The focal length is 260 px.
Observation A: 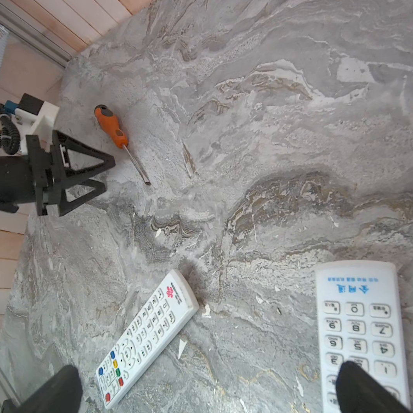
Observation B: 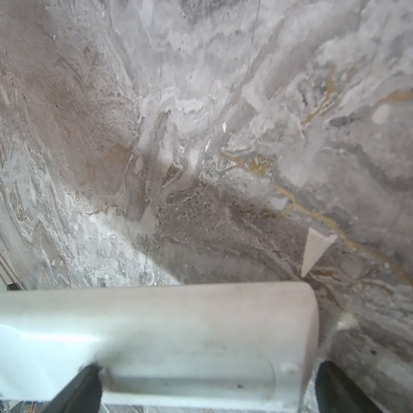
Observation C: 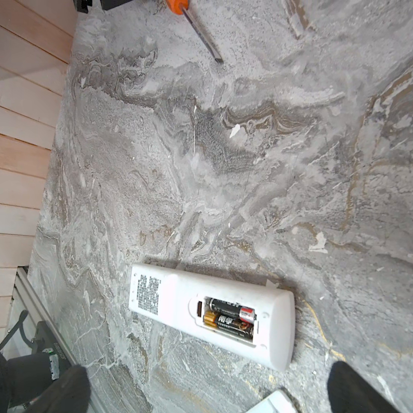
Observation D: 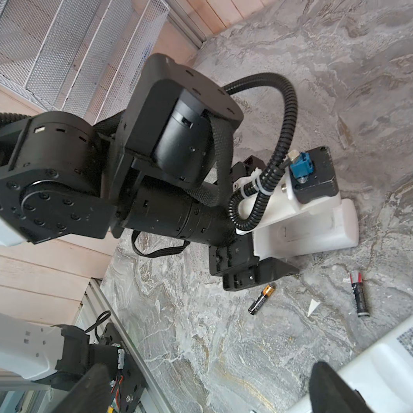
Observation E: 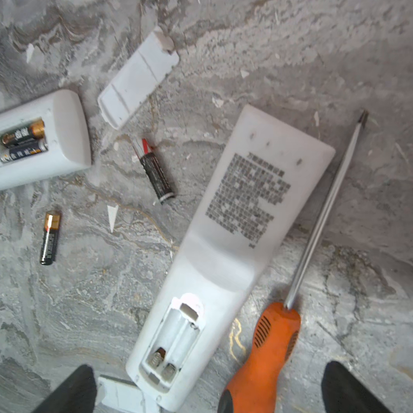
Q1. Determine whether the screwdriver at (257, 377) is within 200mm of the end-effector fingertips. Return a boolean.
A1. true

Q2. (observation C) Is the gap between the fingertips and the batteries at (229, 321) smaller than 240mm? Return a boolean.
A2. true

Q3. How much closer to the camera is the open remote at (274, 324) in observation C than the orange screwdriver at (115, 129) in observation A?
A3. 246mm

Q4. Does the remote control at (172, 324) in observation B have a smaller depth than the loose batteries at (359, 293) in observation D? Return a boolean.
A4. true

